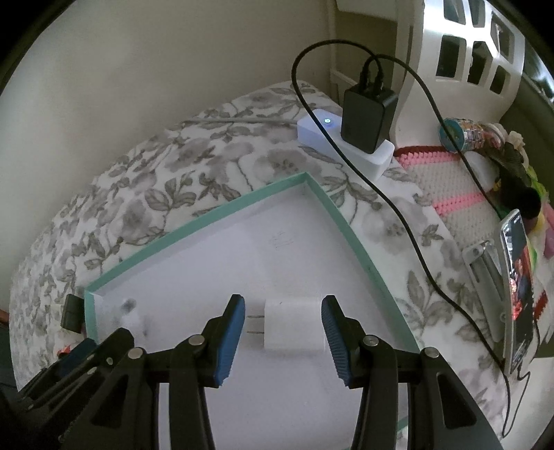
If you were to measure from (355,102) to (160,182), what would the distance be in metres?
0.265

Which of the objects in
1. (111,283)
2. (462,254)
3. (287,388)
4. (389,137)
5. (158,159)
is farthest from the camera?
(158,159)

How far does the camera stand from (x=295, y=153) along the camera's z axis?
24.2 centimetres

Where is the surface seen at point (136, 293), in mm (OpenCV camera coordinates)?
(-158, 54, 191)

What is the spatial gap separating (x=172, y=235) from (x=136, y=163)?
23.2 cm

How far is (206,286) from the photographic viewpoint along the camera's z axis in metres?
0.186

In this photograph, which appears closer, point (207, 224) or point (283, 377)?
point (283, 377)

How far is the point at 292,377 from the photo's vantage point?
0.474 ft

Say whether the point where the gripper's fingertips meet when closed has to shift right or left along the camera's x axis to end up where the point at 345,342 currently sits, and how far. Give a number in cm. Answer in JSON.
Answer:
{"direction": "right", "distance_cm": 2.4}

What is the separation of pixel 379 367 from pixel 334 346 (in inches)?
1.18

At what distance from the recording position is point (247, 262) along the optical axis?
0.623 feet

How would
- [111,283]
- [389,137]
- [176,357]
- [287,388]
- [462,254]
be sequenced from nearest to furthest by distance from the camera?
[176,357]
[287,388]
[462,254]
[111,283]
[389,137]

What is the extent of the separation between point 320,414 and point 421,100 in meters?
0.352

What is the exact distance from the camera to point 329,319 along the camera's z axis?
9.6 cm

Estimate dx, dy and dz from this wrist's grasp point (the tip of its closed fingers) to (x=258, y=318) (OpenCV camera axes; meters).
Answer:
(-0.019, 0.025, 0.039)

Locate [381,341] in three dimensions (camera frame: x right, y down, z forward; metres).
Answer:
(0.039, 0.038, 0.070)

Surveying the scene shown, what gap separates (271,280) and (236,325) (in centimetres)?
8.3

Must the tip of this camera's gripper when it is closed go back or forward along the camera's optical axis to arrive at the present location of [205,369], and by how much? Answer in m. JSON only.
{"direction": "back", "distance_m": 0.066}

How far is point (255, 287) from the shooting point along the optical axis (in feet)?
0.590

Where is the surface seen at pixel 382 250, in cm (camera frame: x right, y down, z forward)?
(9.3, 0.6, 18.0)

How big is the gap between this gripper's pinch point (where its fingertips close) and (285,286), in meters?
0.047

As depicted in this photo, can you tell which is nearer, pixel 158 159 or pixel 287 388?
pixel 287 388

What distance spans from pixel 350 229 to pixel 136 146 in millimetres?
425

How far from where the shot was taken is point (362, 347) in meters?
0.070

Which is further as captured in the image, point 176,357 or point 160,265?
point 160,265

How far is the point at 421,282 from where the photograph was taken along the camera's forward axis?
161 millimetres

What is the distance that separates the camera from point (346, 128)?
0.187 meters
